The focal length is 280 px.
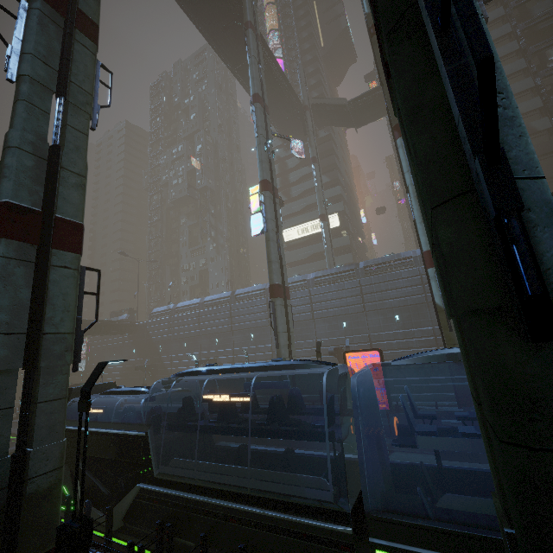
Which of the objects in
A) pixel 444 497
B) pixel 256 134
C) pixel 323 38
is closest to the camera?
pixel 444 497

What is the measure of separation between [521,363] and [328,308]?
3033cm

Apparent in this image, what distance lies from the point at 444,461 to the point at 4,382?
16.7 m

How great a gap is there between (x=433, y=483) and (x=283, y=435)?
165 inches

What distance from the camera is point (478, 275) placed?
2.06 metres

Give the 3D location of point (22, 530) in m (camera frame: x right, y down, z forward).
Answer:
(-6.12, 6.10, 6.65)

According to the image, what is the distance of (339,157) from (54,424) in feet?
177

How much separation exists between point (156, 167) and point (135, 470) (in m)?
78.7

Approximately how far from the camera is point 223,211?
2458 inches

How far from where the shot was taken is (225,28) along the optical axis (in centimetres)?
3088

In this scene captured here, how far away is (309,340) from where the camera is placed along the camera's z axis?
32219 millimetres

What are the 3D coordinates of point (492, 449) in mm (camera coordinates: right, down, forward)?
(2211, 1777, 2836)

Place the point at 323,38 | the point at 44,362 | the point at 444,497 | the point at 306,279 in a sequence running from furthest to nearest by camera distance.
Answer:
the point at 323,38, the point at 306,279, the point at 44,362, the point at 444,497

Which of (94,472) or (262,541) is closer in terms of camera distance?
(262,541)

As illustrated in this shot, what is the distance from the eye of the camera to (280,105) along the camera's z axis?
42.4 metres

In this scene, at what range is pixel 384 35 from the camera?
3.10 metres

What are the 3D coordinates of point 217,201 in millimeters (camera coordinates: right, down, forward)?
(-13613, -17190, 63594)

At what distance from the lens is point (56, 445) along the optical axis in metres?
7.54

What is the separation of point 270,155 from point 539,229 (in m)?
25.6

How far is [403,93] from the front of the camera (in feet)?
8.82

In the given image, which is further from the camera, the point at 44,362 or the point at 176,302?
the point at 176,302

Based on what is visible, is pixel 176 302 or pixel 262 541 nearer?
pixel 262 541

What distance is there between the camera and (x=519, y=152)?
210 centimetres
